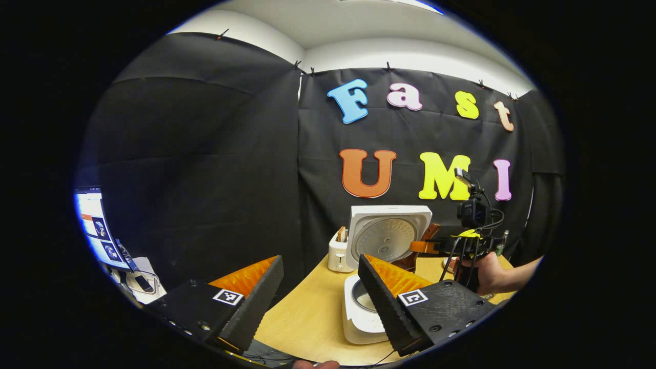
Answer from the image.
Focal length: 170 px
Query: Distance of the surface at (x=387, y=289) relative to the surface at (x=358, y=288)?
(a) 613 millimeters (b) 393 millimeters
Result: (b)
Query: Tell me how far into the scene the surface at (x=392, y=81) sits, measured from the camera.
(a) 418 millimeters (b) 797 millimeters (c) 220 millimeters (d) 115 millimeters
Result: (b)
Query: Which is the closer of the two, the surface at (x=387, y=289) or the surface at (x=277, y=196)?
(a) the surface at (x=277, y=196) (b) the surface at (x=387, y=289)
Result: (b)
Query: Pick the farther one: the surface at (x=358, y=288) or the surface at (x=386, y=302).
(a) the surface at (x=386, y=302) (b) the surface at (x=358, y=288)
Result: (b)
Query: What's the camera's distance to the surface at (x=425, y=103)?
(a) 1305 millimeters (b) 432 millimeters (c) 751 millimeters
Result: (c)
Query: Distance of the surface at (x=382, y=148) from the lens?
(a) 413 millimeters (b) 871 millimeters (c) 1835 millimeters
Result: (b)
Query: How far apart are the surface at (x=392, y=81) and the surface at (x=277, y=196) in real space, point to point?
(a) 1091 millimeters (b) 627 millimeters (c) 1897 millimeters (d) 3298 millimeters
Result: (a)
